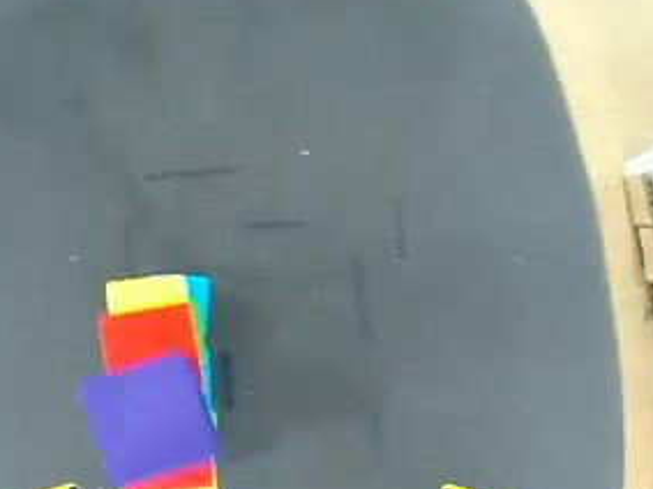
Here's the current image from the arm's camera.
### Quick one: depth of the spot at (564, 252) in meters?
Around 0.336 m.

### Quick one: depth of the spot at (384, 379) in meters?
Around 0.279 m.

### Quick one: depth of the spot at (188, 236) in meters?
Around 0.272 m.

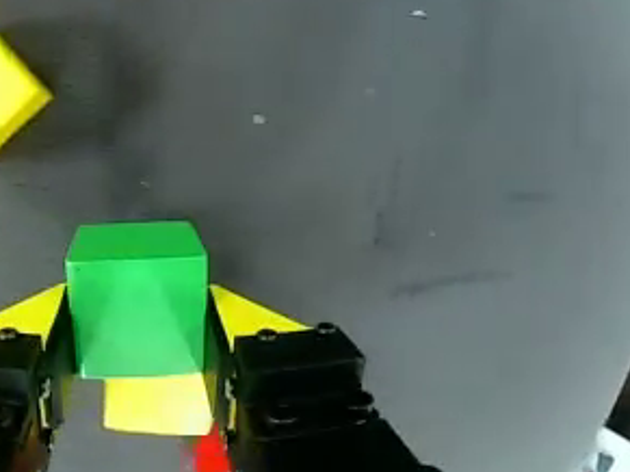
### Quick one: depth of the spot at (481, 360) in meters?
Around 0.210 m.

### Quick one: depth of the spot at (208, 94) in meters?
Around 0.128 m.

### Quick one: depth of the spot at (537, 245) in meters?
Around 0.208 m.

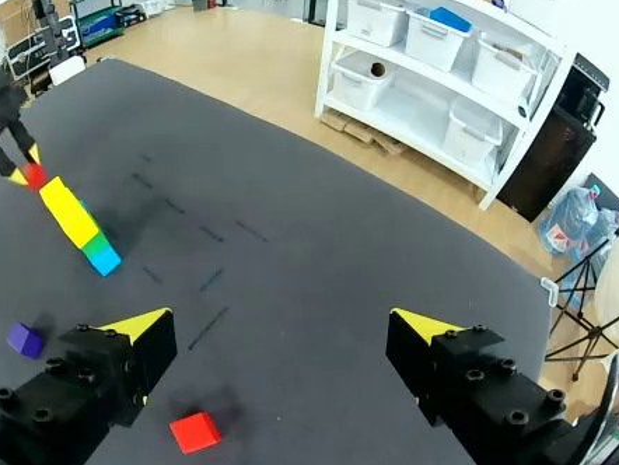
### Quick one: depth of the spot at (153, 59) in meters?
Around 1.987 m.

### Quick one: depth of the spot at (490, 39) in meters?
Around 1.047 m.

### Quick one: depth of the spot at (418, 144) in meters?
Around 1.393 m.

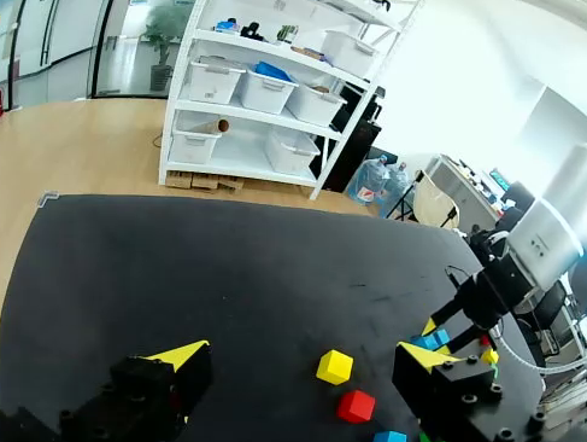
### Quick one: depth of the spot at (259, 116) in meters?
Around 1.344 m.

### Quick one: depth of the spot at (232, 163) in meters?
Around 1.563 m.

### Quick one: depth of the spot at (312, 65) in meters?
Around 1.211 m.

